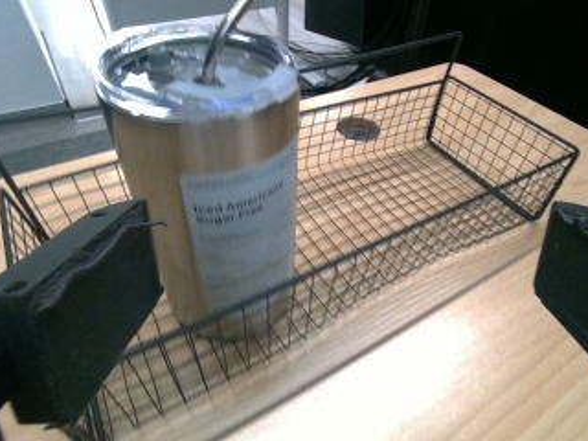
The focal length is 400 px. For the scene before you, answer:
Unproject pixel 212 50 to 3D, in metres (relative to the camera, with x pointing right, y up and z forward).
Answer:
(-0.034, 0.071, 0.168)

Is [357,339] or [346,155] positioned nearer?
[357,339]

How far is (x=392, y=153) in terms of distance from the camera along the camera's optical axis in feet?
1.365

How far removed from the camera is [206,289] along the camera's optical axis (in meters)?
0.226

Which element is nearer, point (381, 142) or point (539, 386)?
point (539, 386)

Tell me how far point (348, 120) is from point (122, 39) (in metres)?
0.309

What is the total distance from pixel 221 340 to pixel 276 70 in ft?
0.554

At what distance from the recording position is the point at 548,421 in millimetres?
226

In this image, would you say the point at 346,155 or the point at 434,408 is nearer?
the point at 434,408

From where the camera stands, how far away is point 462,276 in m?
0.303

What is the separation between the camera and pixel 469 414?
0.230m

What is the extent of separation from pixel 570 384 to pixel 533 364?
0.076 feet

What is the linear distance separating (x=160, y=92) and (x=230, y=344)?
0.551 feet

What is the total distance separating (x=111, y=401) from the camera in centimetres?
24.0

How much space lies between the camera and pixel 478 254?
31.8cm

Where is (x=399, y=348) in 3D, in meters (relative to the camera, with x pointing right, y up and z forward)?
(0.071, -0.085, 0.261)

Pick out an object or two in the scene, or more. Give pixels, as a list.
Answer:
- copper-coloured lidded metal tumbler [208, 173]
- black wire basket [484, 138]

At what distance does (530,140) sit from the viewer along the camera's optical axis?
43.2cm
